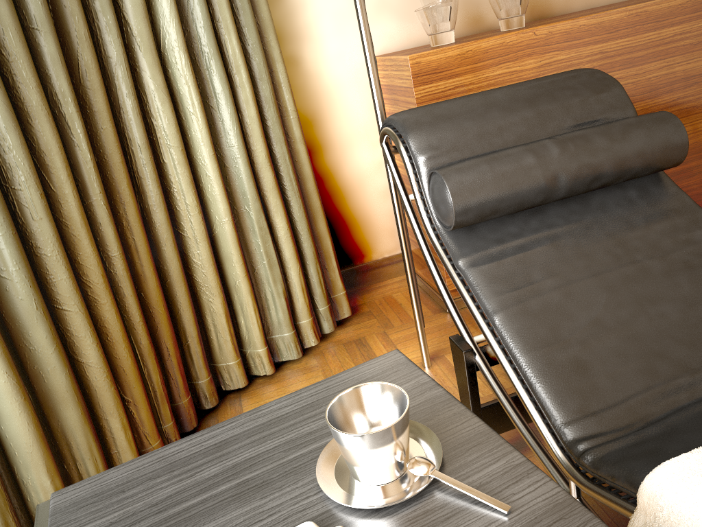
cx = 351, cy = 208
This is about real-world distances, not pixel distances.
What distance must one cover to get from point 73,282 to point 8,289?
0.14 m

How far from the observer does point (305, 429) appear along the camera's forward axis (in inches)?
31.6

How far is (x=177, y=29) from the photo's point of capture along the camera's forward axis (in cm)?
165

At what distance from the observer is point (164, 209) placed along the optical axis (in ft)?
5.43

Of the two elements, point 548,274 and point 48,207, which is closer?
point 548,274

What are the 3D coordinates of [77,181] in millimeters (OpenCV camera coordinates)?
(-644, -64, 1423)

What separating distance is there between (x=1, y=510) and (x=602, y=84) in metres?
1.58

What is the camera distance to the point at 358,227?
96.1 inches

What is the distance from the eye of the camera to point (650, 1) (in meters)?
2.07

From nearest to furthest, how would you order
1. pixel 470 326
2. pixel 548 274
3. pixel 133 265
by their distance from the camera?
pixel 548 274 → pixel 133 265 → pixel 470 326

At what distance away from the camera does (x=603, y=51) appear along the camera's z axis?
2.05m

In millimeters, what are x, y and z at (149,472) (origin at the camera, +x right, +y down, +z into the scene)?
(-261, 340, 783)

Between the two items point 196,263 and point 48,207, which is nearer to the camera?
point 48,207

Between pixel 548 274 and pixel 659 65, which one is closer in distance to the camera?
pixel 548 274

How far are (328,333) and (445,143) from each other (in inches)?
40.1

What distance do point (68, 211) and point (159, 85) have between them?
1.47ft

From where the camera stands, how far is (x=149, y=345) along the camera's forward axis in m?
1.56

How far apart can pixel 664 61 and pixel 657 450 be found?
5.45 ft

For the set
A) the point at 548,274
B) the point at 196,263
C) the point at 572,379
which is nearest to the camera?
the point at 572,379

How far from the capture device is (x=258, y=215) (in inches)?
74.1

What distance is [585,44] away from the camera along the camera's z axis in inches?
79.9

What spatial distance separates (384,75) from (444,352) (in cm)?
98

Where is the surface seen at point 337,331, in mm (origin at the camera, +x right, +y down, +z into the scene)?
(-48, 439, 2177)
